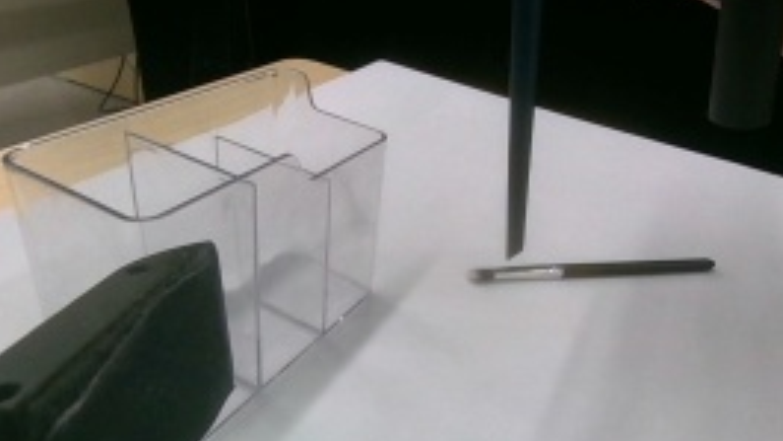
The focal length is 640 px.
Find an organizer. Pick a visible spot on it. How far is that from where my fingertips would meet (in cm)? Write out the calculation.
Where the fingertips would meet: at (534, 259), depth ~ 11.2 cm
Organizer: at (273, 199), depth ~ 21.6 cm
Forward = object depth - fingertip depth = 21.6 - 11.2 = 10.4 cm
Right of the fingertips ~ -7.8 cm
Down from the fingertips ~ -1.4 cm
Total distance = sqrt(forward**2 + right**2 + down**2) = sqrt(10.4**2 + (-7.8)**2 + (-1.4)**2) = 13.1 cm
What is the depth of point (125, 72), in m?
1.759
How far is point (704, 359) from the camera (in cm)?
31.5
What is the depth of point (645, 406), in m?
0.281
